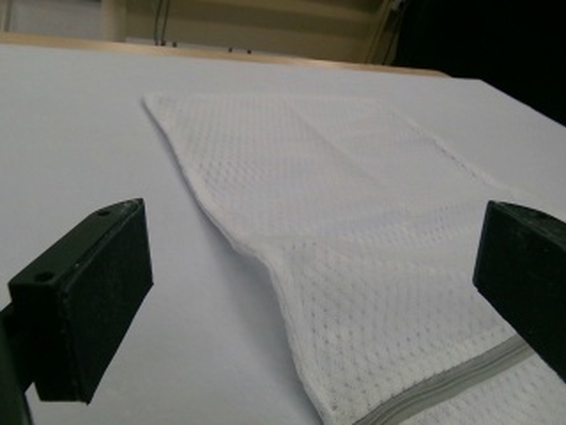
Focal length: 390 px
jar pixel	not in frame
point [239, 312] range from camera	19.7 centimeters
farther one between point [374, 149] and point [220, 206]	point [374, 149]
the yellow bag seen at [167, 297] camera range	no yellow bag in this image
